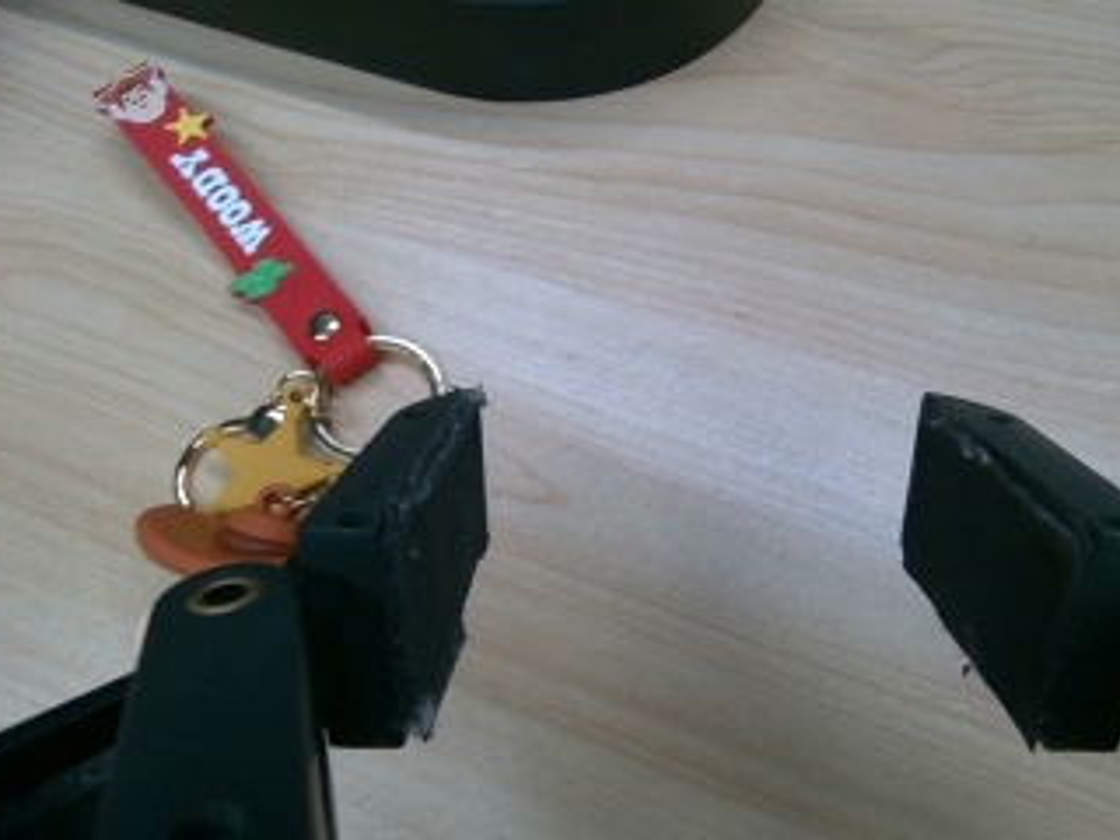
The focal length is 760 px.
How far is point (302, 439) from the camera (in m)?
0.161
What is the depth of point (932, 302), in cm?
17.8
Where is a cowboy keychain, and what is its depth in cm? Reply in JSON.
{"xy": [285, 453], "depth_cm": 15.8}
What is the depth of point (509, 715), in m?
0.143
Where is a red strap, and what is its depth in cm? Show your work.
Location: (285, 281)
Endpoints: (215, 243), (268, 203)
Size in pixels = √((268 − 215)² + (243 − 203)²) = 66 px
Actual size ≈ 1.6 cm
Distance from the camera = focal length × actual size ÷ size in pixels = 760 × 1.6 ÷ 66 = 18.4 cm
